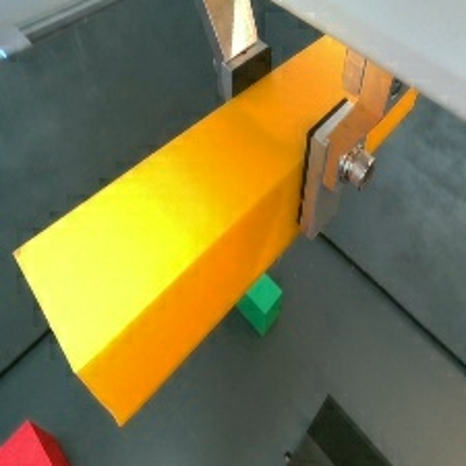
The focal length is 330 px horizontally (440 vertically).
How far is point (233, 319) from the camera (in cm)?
39.8
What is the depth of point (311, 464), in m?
0.33
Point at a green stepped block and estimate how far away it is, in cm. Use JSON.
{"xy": [259, 305], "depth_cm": 35.8}
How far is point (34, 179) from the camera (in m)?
0.35
